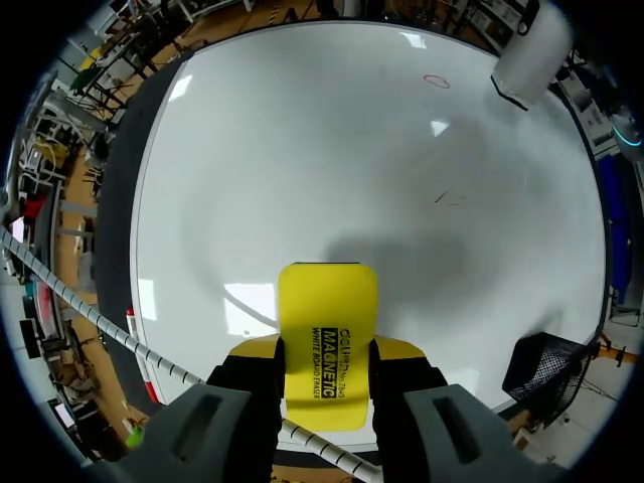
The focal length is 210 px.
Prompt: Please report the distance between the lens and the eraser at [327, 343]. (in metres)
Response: 0.09 meters

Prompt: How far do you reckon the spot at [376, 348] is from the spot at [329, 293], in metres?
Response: 0.03 meters

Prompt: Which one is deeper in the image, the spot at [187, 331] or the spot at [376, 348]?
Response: The spot at [187, 331]

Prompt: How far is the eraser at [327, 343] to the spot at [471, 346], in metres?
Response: 0.16 meters

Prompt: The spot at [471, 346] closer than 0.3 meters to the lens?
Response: Yes

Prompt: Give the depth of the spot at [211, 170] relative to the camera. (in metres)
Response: 0.18 meters

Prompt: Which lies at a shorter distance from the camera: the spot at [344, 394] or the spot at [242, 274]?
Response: The spot at [344, 394]

